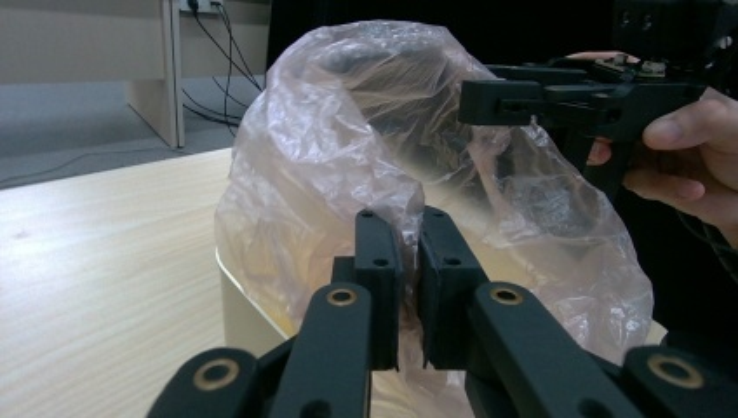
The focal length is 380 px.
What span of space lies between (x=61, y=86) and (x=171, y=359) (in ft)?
7.826

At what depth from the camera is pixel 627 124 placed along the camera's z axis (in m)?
0.190

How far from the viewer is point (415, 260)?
0.294ft

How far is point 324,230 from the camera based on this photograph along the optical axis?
120 mm

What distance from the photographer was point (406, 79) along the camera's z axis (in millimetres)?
206

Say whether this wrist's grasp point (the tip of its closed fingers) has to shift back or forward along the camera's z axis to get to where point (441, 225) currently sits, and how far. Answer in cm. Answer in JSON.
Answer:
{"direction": "back", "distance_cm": 2.0}

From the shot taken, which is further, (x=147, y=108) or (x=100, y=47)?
(x=147, y=108)

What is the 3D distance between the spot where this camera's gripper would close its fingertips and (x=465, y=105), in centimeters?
11.7

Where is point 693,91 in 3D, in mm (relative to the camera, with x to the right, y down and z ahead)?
(166, -60, 192)

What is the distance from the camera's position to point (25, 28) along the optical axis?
119.6 cm

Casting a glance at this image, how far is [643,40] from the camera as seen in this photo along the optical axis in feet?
0.721

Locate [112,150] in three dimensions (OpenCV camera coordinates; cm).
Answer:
(-112.5, -25.7, 164.2)

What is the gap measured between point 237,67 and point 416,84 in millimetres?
1663

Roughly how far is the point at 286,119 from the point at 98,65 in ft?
5.397

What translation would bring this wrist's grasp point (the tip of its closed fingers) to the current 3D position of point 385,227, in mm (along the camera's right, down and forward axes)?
(-6, -3, -20)

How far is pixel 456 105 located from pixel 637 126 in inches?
3.66

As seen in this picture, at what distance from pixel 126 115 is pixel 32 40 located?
71.7 cm

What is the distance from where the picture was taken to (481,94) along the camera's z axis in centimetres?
19.4

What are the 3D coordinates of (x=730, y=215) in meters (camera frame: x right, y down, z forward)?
(0.219, 0.003, 0.228)

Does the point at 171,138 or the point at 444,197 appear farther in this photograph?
the point at 171,138

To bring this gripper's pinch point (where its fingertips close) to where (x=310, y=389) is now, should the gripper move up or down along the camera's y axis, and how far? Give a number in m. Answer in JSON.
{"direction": "down", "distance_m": 0.016}

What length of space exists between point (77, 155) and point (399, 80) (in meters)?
1.833

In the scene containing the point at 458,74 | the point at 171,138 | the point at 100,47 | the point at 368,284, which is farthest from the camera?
the point at 171,138

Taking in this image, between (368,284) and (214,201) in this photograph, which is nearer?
(368,284)

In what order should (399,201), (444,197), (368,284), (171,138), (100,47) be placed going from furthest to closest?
(171,138) → (100,47) → (444,197) → (399,201) → (368,284)

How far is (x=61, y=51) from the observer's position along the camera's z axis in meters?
1.287

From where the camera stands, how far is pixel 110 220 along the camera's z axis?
394 mm
